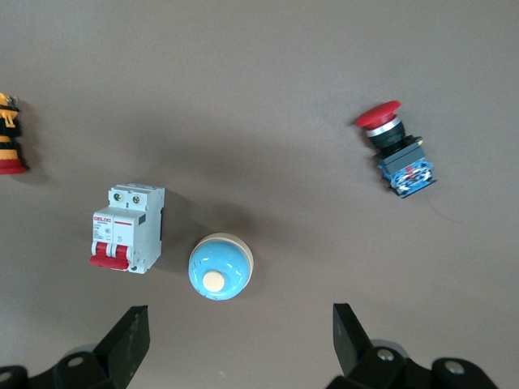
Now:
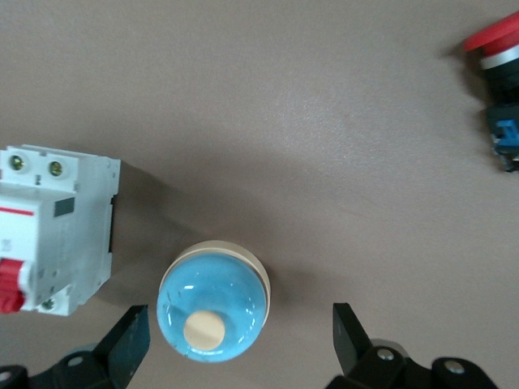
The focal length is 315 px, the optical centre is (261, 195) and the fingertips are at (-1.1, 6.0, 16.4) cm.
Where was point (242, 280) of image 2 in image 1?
[235, 256]
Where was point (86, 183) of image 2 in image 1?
[150, 205]
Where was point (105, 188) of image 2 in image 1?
[157, 205]
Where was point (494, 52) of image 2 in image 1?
[372, 128]
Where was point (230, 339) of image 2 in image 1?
[228, 286]
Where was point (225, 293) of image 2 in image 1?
[225, 263]
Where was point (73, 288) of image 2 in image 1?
[145, 260]
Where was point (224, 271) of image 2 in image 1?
[225, 251]
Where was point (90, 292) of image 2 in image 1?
[152, 262]
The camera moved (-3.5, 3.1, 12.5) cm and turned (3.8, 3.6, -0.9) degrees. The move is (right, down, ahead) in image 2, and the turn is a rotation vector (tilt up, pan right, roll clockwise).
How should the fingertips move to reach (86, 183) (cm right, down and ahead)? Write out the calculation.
Match in image 1: (150, 205)
Lens distortion: small
Corrected for the turn = (150, 205) rotated by (-3.8, -3.6, 0.9) degrees = (126, 225)
Disparity in y = 225 - 183 = 42 px
Pixels from centre = 225 - 195 = 30 px
Depth = (focal length × move down - pixels from centre × move ahead) / disparity = (315 × 3.1 - 30 × 12.5) / 42 = (976.5 - 375) / 42 = 601.5 / 42 = 14.3 cm
Right of the camera = (x - centre x) × depth / focal length = (86 - 261) × 14.3 / 315 = -7.9 cm
Down from the camera = (y - centre y) × depth / focal length = (183 - 195) × 14.3 / 315 = -0.5 cm
From the fingertips = (right, down, depth) - fingertips = (-7.9, -0.5, 14.3) - (-1.1, 6.0, 16.4) = (-6.8, -6.5, -2.1) cm
Between the fingers? no
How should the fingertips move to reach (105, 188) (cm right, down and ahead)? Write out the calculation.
Match in image 1: (157, 205)
Lens distortion: small
Corrected for the turn = (157, 205) rotated by (-3.8, -3.6, 0.9) degrees = (134, 225)
Disparity in y = 225 - 188 = 37 px
Pixels from centre = 225 - 195 = 30 px
Depth = (focal length × move down - pixels from centre × move ahead) / disparity = (315 × 3.1 - 30 × 12.5) / 37 = (976.5 - 375) / 37 = 601.5 / 37 = 16.3 cm
Right of the camera = (x - centre x) × depth / focal length = (105 - 261) × 16.3 / 315 = -8.1 cm
Down from the camera = (y - centre y) × depth / focal length = (188 - 195) × 16.3 / 315 = -0.4 cm
From the fingertips = (right, down, depth) - fingertips = (-8.1, -0.4, 16.3) - (-1.1, 6.0, 16.4) = (-7.0, -6.4, -0.1) cm
Between the fingers? no
